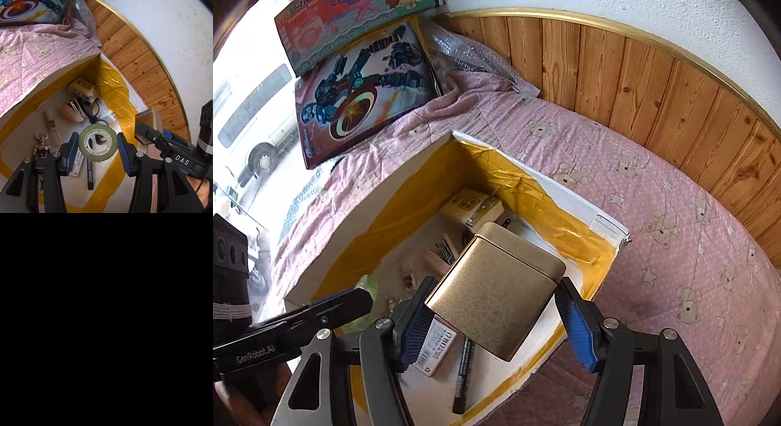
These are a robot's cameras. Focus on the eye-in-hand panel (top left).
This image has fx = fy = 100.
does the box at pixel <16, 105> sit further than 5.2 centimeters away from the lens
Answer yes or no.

Yes

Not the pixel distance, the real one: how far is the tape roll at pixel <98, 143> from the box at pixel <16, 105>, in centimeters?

22.5

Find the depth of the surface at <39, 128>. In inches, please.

6.8

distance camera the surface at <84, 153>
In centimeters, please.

10.5

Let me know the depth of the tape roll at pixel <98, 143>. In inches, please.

10.3

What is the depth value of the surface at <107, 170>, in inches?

8.6

